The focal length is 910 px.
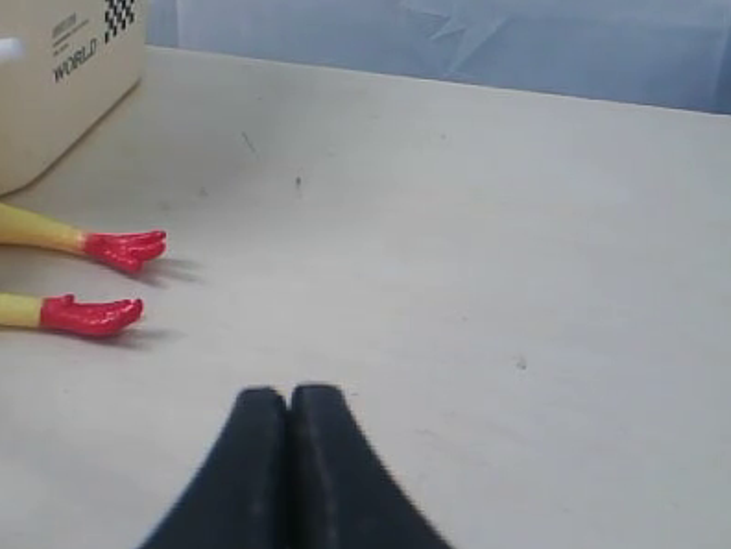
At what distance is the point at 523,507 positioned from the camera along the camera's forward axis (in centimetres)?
35.3

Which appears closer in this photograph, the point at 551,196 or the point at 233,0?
the point at 551,196

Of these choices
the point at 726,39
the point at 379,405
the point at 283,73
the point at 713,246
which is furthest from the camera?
the point at 726,39

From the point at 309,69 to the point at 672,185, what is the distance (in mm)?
265

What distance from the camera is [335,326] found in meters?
0.42

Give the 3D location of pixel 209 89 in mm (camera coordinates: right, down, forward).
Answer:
(-109, -129, 621)

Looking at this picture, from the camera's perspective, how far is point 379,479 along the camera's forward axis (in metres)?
0.09

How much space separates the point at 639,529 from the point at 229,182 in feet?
0.94

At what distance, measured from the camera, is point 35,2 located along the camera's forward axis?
0.44m

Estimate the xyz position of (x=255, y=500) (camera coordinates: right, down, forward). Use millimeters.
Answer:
(-11, 21, 88)

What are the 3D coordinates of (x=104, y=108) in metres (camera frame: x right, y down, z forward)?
(-0.167, -0.106, 0.565)

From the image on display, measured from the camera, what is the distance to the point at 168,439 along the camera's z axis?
0.36m

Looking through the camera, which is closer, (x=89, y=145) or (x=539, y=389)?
(x=539, y=389)

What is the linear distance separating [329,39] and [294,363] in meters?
0.46

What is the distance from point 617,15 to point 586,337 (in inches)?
15.85

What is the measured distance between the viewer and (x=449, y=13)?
762 mm

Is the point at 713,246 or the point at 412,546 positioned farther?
the point at 713,246

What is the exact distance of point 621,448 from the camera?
1.257ft

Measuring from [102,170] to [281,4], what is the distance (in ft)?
1.06

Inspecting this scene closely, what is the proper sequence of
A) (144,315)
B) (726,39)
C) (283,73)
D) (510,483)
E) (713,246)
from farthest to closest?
(726,39) → (283,73) → (713,246) → (144,315) → (510,483)

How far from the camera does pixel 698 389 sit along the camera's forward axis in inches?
16.44

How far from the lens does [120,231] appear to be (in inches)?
18.48

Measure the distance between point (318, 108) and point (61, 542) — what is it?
14.58 inches
